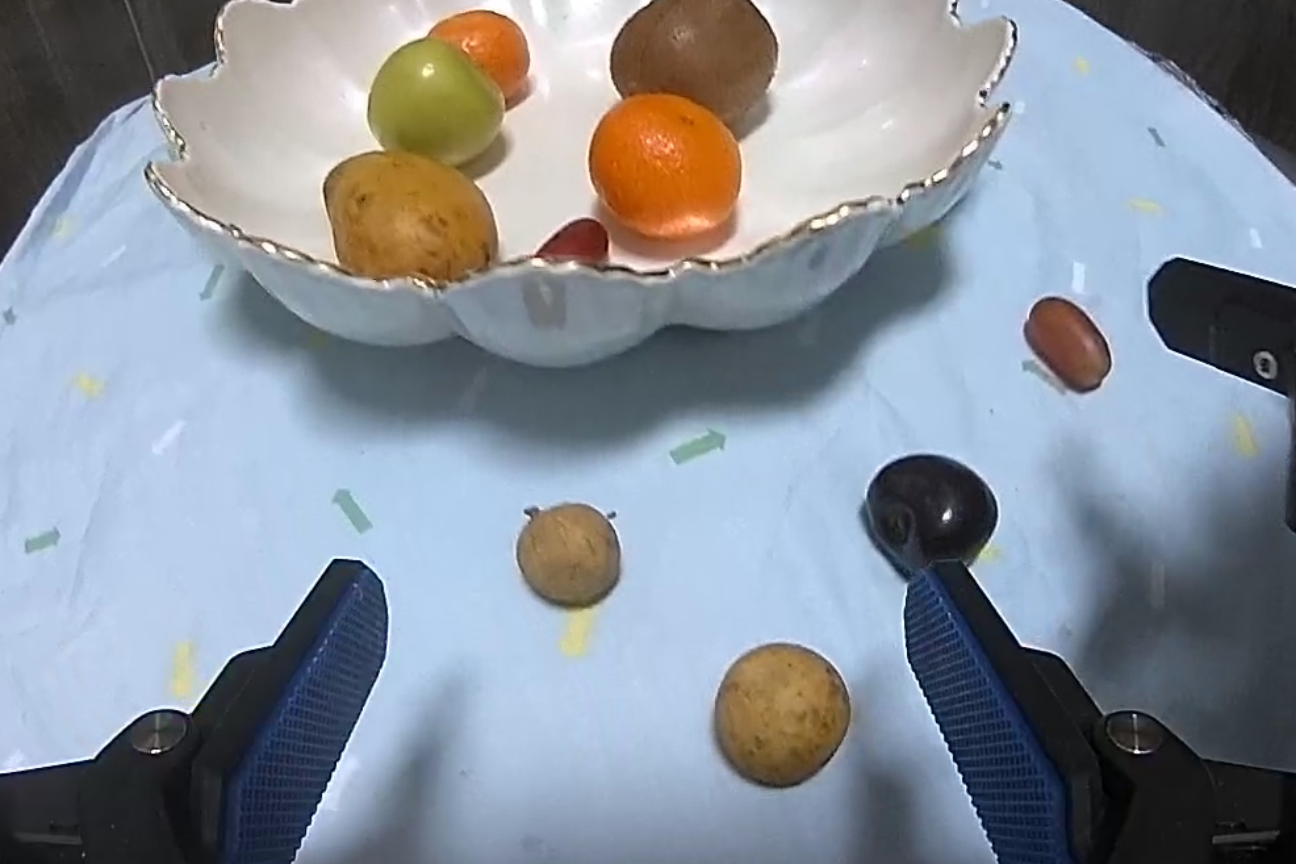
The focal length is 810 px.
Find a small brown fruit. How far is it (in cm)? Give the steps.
Location: (702, 41)
Edges: (623, 26), (774, 68)
Apparent size = √((774 − 623)² + (68 − 26)²) = 157 px
True size ≈ 5.5 cm
Distance = focal length × true size ÷ apparent size = 810 × 5.5 ÷ 157 = 28.4 cm
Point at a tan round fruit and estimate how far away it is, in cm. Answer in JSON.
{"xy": [782, 712], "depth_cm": 13.4}
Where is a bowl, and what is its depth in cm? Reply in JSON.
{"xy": [869, 136], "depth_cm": 26.9}
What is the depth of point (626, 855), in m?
0.133
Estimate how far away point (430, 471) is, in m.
0.201
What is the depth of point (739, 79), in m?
0.265
